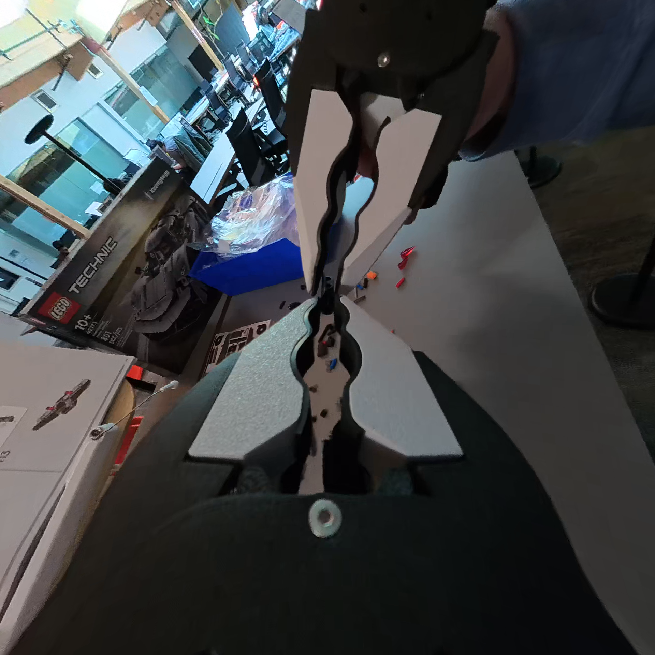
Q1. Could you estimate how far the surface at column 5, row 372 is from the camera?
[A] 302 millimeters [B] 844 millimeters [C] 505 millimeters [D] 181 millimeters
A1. A

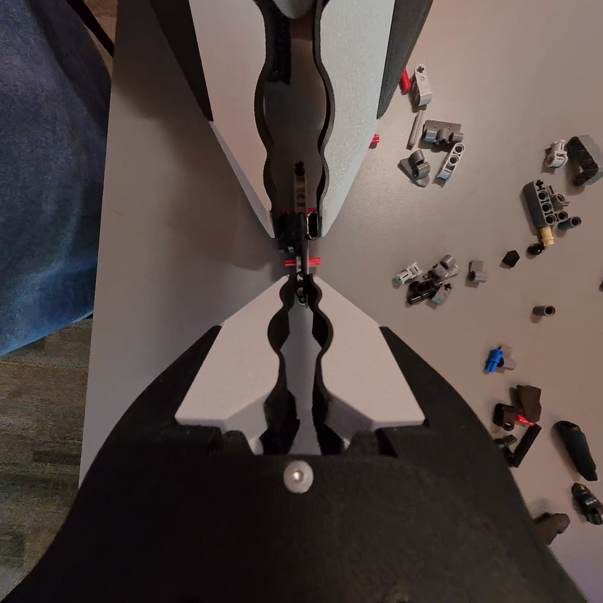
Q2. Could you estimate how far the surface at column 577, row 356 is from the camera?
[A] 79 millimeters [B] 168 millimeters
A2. B

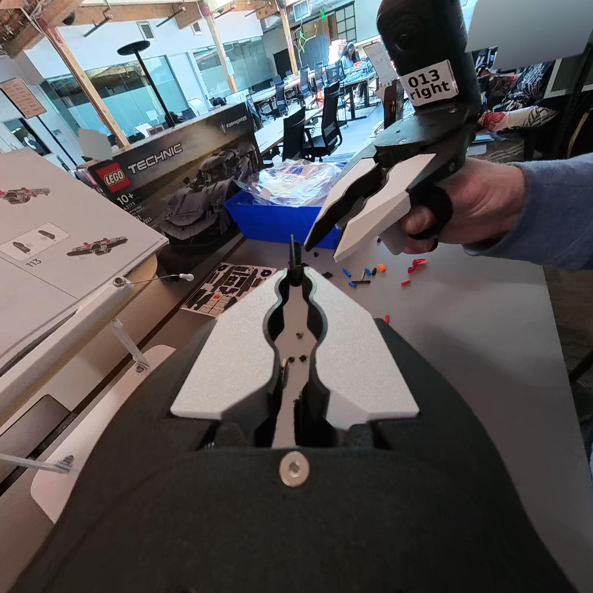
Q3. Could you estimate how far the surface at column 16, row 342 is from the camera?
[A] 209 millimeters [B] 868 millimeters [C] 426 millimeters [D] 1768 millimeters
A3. A

